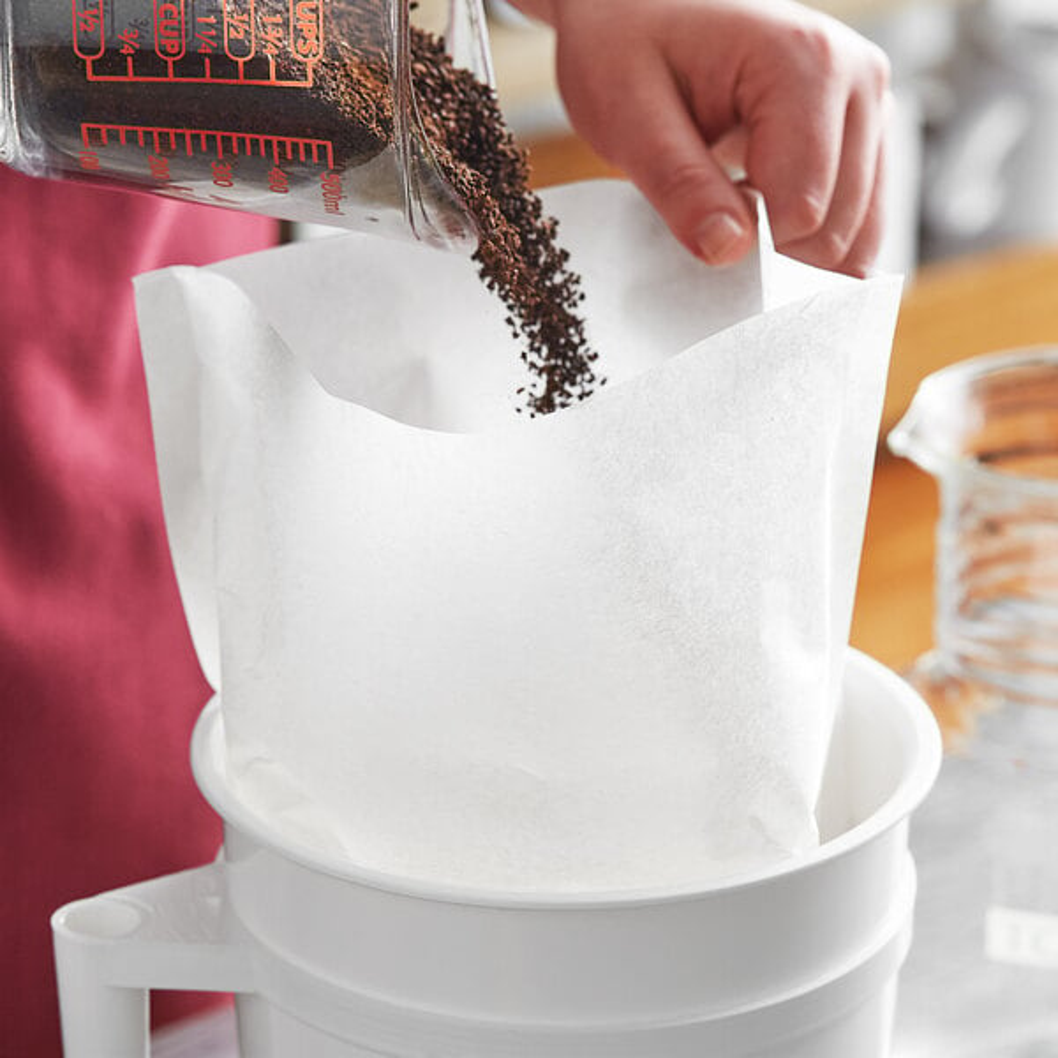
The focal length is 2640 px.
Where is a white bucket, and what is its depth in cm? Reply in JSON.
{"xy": [526, 947], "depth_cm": 63.8}
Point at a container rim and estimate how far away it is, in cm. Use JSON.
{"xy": [482, 896], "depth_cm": 63.2}
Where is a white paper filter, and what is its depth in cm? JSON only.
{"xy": [519, 547], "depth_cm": 66.0}
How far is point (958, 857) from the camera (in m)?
0.876
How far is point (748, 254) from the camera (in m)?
0.822
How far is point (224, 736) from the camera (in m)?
0.723
